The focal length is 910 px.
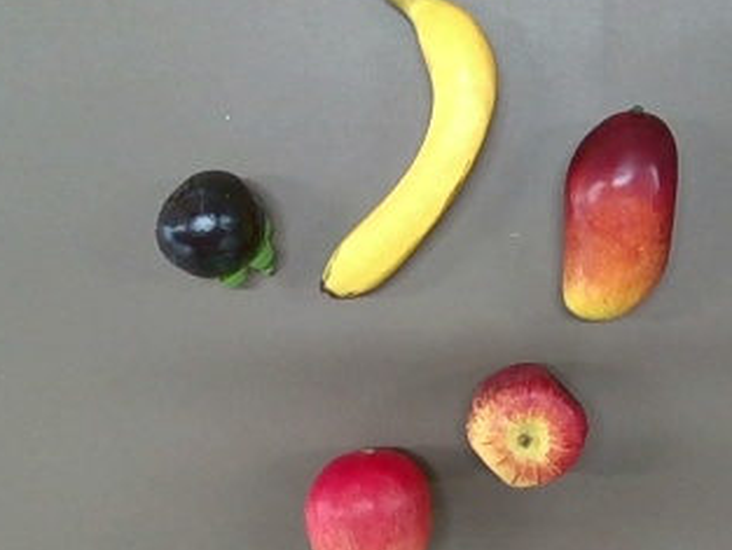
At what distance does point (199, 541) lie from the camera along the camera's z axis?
0.610 metres

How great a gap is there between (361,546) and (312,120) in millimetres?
253

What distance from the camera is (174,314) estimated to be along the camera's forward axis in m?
0.588

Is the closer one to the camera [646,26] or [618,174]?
[618,174]

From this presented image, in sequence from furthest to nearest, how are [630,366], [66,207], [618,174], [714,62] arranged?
[66,207] → [630,366] → [714,62] → [618,174]

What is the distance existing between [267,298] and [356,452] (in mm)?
111

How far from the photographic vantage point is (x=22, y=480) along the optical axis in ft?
2.040

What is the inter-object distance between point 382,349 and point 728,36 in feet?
0.920

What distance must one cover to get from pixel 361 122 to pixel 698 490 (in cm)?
31.3

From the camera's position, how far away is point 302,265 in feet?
1.872

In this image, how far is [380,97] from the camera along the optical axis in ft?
1.795

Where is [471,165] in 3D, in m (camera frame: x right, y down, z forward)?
(0.061, -0.063, 0.518)

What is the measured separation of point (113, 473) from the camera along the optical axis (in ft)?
2.006

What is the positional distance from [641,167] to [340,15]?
0.199 meters

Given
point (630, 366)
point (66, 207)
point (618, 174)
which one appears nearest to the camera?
point (618, 174)

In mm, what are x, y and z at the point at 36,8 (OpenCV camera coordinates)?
(-194, -158, 569)

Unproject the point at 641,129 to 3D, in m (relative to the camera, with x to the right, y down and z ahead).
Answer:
(0.151, -0.080, 0.484)

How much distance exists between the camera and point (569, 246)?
50.8cm

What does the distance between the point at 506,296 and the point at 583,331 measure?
0.053 meters

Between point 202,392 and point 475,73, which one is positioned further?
point 202,392

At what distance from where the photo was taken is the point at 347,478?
534 millimetres

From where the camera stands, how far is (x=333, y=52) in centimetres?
54.7
